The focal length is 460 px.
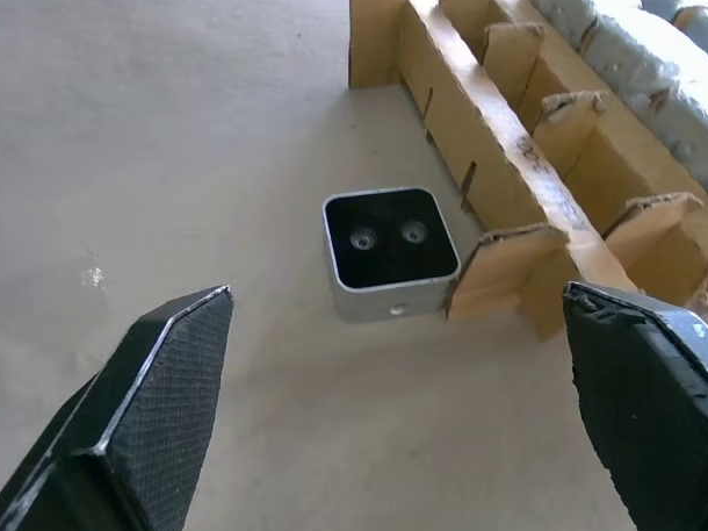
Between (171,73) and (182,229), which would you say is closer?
(182,229)

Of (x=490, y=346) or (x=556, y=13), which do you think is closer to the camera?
(x=490, y=346)

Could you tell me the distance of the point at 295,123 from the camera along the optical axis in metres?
0.22

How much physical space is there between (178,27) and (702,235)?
27.0 cm

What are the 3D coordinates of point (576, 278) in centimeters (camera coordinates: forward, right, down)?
(13.1, 6.4, 0.4)

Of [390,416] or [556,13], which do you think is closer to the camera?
[390,416]

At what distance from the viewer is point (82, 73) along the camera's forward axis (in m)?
0.23

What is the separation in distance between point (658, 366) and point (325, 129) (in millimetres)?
177

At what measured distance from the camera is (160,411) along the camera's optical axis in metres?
0.07

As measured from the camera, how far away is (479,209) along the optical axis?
176mm

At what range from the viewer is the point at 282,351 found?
5.98 inches

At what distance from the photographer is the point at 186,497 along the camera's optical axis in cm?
7.5

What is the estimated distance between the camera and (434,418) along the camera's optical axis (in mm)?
141

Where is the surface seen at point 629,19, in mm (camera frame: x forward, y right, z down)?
(181, 109, -97)

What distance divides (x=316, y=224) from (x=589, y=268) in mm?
99

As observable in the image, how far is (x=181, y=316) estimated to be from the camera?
7.8cm

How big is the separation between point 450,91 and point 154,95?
0.14 m

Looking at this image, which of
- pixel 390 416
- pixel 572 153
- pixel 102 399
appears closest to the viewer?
pixel 102 399

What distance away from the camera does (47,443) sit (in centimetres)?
5.7

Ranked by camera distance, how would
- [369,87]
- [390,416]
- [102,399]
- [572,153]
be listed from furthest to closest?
[369,87] > [572,153] > [390,416] > [102,399]

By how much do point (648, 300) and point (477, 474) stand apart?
7.7 centimetres

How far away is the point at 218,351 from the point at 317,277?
0.08 metres

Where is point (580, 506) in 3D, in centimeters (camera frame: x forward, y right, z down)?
(12.8, 6.4, 6.8)
